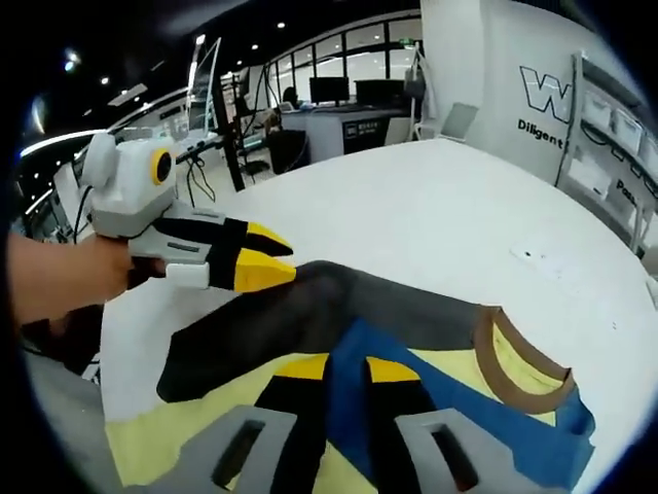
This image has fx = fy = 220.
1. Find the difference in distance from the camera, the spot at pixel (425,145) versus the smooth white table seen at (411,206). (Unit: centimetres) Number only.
30.4
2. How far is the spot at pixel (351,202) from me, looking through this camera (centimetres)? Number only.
33.8
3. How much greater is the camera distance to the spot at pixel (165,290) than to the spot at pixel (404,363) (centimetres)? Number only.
7.3
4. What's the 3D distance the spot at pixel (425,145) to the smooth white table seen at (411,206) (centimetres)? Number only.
46.1
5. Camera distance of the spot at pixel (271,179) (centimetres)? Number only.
44.3
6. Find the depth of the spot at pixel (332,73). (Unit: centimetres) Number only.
323.2
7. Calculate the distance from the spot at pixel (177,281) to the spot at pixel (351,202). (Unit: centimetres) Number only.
27.6
